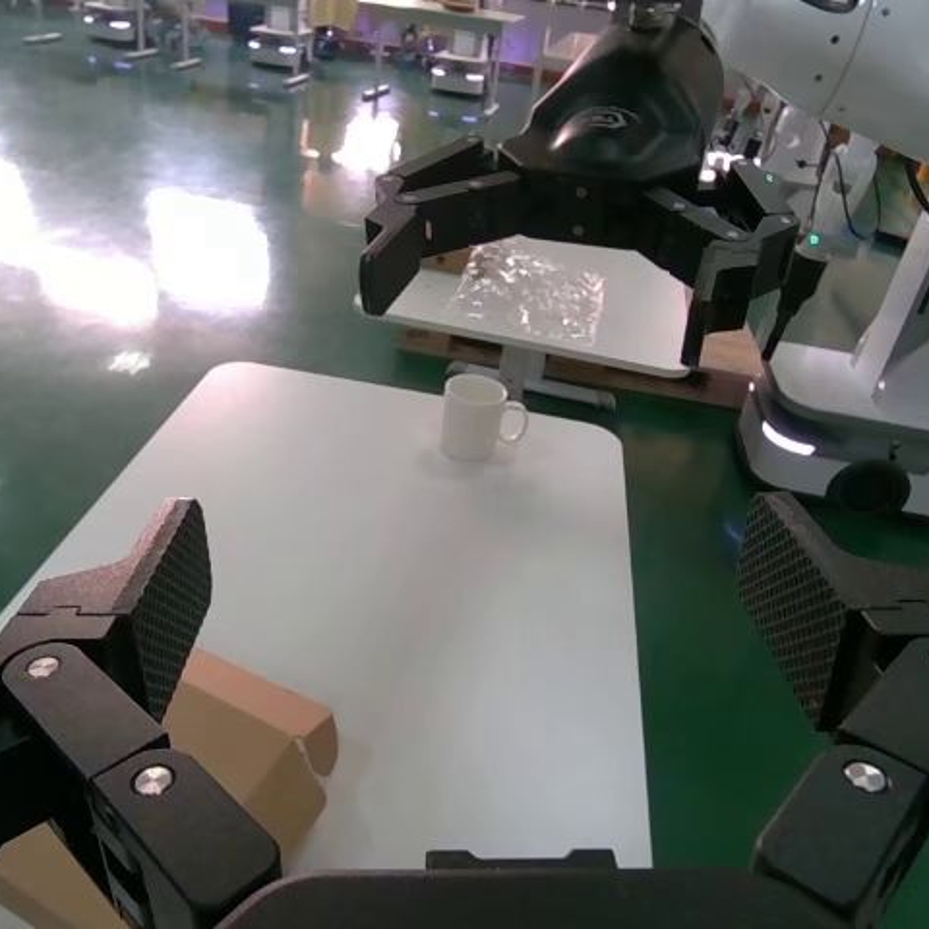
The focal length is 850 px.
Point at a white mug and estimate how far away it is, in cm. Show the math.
Location: (475, 415)
Edges: (484, 378), (484, 459)
Size in pixels = 459 - 378 = 81 px
Real size: about 8.4 cm
Depth = focal length * real size / size in pixels = 850 * 8.4 / 81 = 88.1 cm
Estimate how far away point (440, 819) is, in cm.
55.2
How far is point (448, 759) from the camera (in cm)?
59.0
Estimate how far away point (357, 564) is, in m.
0.750
